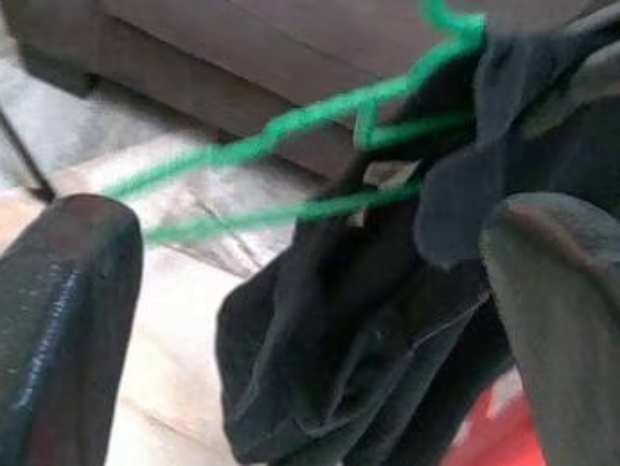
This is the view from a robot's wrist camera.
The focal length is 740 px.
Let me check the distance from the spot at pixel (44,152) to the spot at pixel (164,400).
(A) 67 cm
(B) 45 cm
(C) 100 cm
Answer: (B)
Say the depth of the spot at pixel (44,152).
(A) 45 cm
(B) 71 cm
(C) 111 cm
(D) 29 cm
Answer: (C)
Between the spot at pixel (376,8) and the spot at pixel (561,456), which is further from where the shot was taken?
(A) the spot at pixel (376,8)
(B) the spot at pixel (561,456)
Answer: (A)
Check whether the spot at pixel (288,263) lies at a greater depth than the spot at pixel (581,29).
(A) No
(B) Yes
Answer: (B)
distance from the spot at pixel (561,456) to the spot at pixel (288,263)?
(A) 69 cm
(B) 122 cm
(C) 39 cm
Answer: (C)
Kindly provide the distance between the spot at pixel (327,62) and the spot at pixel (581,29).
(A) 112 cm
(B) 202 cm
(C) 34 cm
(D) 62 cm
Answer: (D)
